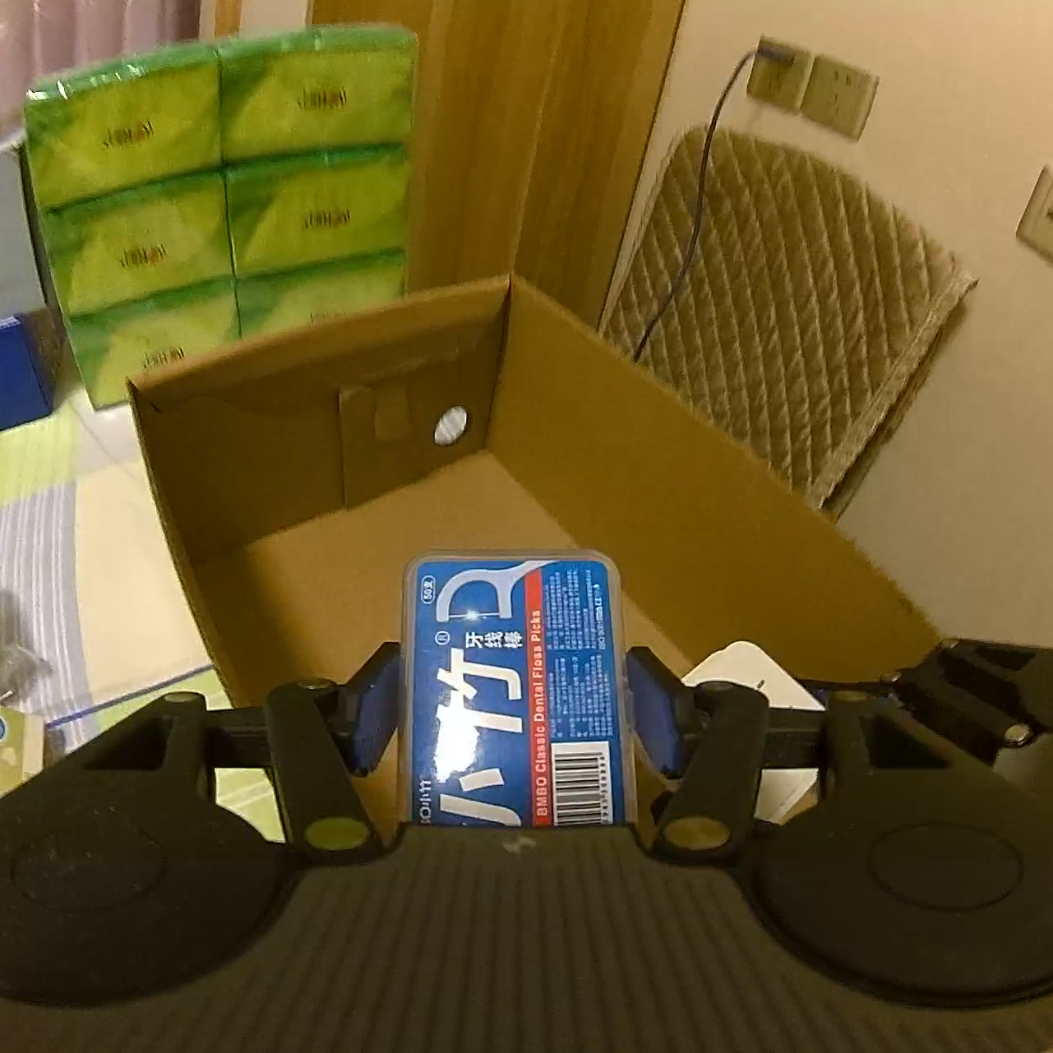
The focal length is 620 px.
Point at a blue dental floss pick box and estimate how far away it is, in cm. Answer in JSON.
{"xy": [515, 732], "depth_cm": 12.5}
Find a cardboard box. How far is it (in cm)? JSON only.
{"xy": [301, 476], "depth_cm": 32.0}
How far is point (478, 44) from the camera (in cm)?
53.1
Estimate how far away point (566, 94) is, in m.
0.638
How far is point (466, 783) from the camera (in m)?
0.119
